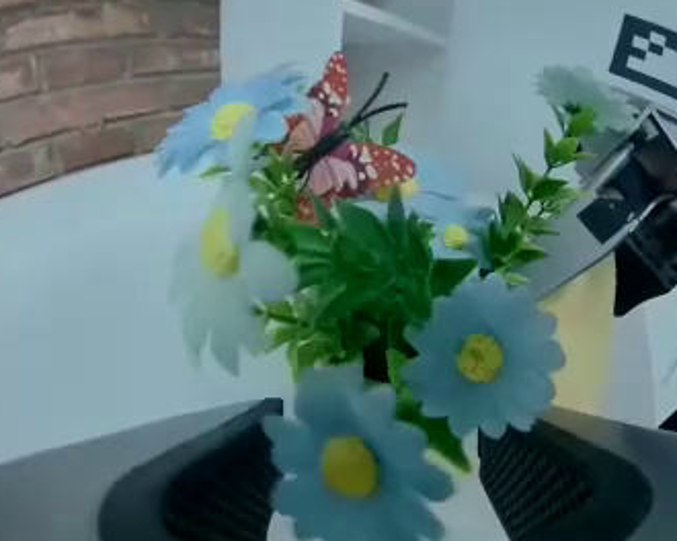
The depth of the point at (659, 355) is 19.6 centimetres.
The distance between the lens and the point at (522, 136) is 42.1 centimetres.
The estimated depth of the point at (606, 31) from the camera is 26.4 centimetres.
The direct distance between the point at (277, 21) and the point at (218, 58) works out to 22.6 centimetres.
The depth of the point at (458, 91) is 45.0 centimetres.
